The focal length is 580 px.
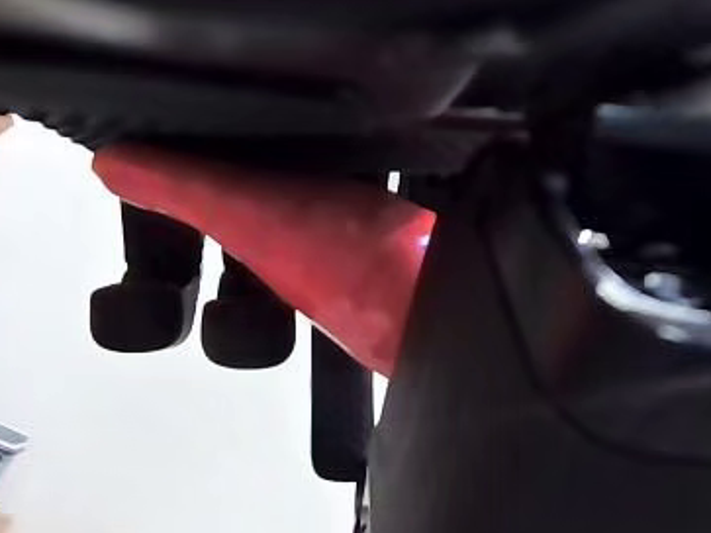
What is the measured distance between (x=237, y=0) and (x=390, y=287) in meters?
0.042

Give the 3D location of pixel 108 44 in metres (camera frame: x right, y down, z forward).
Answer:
(-0.021, -0.019, 0.047)

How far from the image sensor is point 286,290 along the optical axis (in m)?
0.085

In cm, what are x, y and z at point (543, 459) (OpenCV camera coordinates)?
(1.5, 1.5, 4.7)

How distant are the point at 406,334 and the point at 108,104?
0.129 feet

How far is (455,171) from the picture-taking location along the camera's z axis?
7.8 centimetres

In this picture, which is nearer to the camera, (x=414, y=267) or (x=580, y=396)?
(x=580, y=396)

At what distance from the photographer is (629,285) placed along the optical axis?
44mm

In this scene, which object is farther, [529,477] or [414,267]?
[414,267]

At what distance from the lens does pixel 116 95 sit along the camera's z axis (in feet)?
0.179

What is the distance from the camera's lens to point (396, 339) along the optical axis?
2.96 inches

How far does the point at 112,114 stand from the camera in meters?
0.060

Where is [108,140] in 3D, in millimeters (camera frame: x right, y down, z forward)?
(-36, -18, 82)

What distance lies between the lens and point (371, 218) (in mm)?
80

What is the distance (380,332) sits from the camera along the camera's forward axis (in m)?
0.076

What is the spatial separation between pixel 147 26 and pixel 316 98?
0.015m

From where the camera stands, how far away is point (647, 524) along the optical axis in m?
0.047

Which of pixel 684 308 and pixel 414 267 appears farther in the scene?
pixel 414 267

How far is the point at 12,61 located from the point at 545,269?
4.9 cm

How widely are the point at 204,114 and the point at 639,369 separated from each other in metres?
0.043
